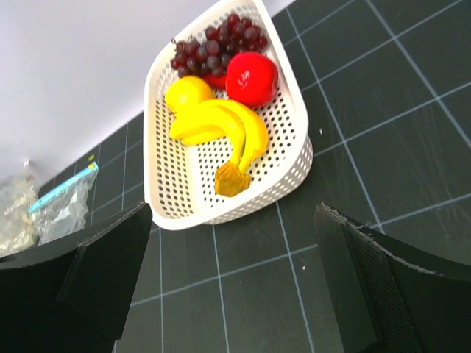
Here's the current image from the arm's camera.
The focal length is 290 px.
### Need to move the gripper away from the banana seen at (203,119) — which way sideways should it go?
right

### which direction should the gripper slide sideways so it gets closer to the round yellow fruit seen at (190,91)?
left

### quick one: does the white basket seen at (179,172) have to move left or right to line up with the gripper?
right

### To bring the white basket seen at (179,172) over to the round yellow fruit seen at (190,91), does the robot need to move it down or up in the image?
up

